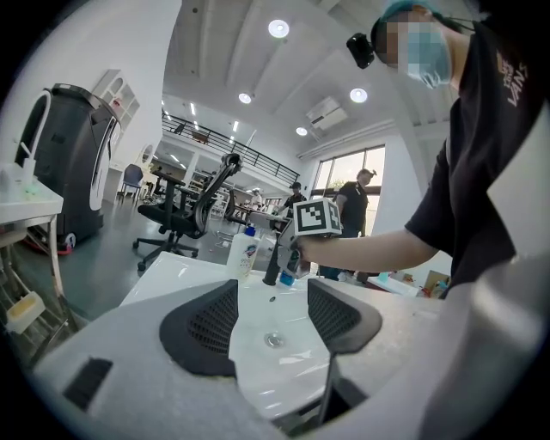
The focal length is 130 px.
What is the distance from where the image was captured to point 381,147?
3.613 meters

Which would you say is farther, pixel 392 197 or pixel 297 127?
pixel 297 127

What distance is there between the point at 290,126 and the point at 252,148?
7.441 feet

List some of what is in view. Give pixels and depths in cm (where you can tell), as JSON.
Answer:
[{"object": "drain", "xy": [274, 340]}, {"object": "bottle", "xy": [242, 255], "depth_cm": 35.1}]

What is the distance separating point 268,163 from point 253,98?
3265 mm

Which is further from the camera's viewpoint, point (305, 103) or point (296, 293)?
point (305, 103)

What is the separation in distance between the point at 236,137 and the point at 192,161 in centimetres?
308.5

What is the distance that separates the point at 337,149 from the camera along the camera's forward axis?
5.187 metres

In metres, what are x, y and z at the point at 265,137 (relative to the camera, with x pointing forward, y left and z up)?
(6.331, 0.457, 4.295)

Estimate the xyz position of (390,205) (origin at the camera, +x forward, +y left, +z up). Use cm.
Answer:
(283.9, -315.4, 30.3)

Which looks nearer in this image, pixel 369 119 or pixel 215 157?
pixel 369 119

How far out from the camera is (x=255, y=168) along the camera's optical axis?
5.936 meters

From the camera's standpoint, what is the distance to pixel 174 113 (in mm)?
4411

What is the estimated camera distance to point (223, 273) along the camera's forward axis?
1.199 ft

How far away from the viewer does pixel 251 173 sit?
592.9 cm

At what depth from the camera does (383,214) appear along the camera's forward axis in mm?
2966

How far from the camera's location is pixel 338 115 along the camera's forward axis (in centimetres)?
386.3

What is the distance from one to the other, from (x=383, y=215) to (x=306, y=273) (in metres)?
3.975
